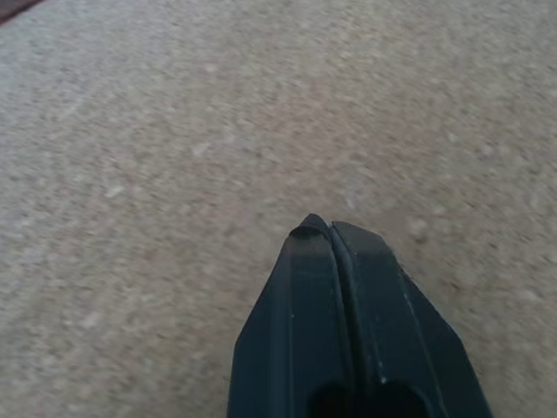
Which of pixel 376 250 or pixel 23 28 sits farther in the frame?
pixel 23 28

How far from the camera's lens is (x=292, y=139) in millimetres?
128

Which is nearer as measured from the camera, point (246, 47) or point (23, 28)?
point (246, 47)

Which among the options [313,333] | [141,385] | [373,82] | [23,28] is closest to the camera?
[313,333]

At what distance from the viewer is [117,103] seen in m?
0.15

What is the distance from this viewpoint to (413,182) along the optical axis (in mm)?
115

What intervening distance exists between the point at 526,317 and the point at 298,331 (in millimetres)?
54

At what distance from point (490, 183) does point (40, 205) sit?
0.373ft

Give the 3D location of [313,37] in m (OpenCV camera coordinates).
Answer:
(0.012, -0.057, 0.155)

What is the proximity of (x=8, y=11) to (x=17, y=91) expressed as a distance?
0.176ft

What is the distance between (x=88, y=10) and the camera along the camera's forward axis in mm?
183

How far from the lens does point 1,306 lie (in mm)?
108

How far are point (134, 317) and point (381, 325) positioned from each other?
2.31 inches

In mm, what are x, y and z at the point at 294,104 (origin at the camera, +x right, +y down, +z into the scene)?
(5, -30, 136)

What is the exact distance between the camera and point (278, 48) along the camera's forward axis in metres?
0.15

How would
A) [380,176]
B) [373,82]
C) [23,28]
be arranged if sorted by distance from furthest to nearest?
[23,28] > [373,82] > [380,176]

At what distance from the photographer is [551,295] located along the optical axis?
0.10 m

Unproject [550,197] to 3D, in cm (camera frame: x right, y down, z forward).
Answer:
(6.3, -0.3, 10.8)

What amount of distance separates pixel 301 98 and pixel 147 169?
4.8 cm

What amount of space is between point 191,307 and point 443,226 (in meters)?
0.06

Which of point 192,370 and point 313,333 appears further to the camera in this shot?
point 192,370

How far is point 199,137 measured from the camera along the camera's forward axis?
13.3cm

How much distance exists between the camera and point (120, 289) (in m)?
0.11
